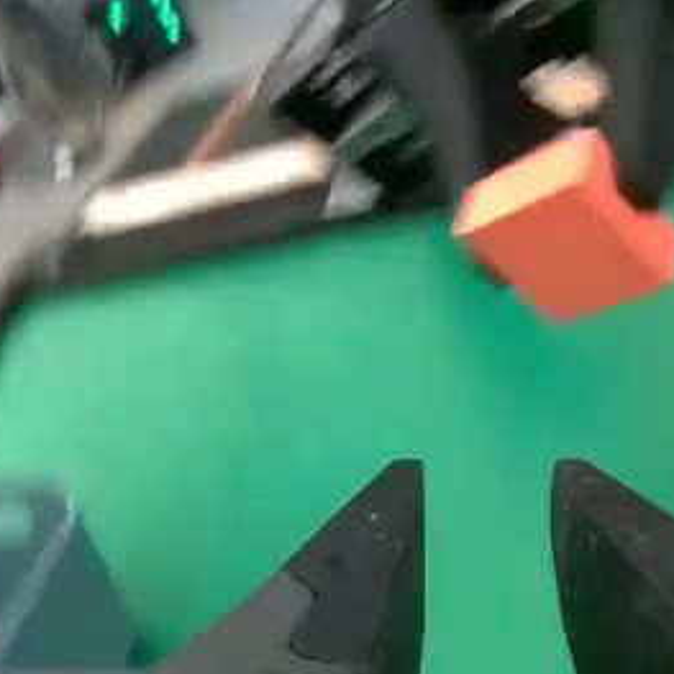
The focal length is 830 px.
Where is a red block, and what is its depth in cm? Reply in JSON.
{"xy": [570, 221], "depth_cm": 15.6}
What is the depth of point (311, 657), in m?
0.06
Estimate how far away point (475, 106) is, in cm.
20.2
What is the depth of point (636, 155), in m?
0.16
